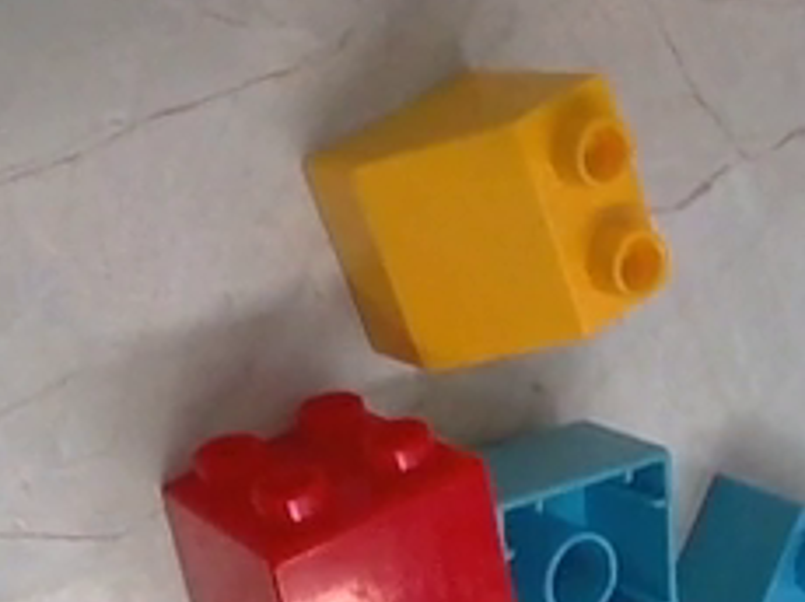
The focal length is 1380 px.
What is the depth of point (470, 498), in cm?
17.0
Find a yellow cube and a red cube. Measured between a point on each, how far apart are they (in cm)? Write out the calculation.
Yellow cube: at (488, 222), depth ≈ 17.7 cm
Red cube: at (341, 554), depth ≈ 16.2 cm
Offset in the image plane ≈ 4.4 cm
Depth offset = 17.7 − 16.2 = 1.5 cm
Straight-line distance = √(offset in the image plane² + depth offset²) = √(4.4² + 1.5²) = 4.6 cm
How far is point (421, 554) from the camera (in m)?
0.168
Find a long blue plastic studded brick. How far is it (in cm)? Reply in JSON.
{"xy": [775, 575], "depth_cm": 21.7}
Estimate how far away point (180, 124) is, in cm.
18.2
